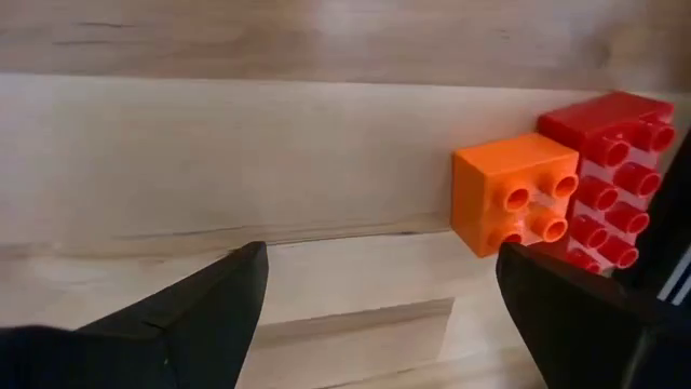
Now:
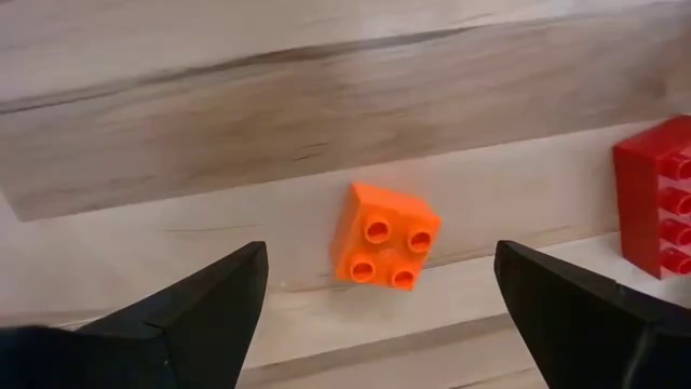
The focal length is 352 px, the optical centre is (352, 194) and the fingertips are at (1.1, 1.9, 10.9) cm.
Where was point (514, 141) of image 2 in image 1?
[419, 83]
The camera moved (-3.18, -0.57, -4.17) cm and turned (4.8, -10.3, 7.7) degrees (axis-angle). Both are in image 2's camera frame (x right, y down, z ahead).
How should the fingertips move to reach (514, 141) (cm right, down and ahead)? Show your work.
Match in image 1: (419, 83)
Lens distortion: small
Without the rotation = (419, 83) rotated by (-4.8, 10.3, -7.7) degrees = (471, 98)
Parallax in x = 471 - 514 = -43 px
Pixels from centre = 471 - 352 = 119 px
Depth = (focal length * move right - pixels from centre * move ahead) / parallax = (352 * (-3.18) - 119 * (-4.17)) / (-43) = (-1119.36 - (-496.23)) / (-43) = -623.13 / (-43) = 14.5 cm
Right of the camera = (x - centre x) * depth / focal length = (514 - 352) * 14.5 / 352 = 6.7 cm
Down from the camera = (y - centre y) * depth / focal length = (141 - 194) * 14.5 / 352 = -2.2 cm
Offset = (right, down, depth) - fingertips = (6.7, -2.2, 14.5) - (1.1, 1.9, 10.9) = (5.6, -4.1, 3.6) cm
Would closing now pinch that exact spot? no
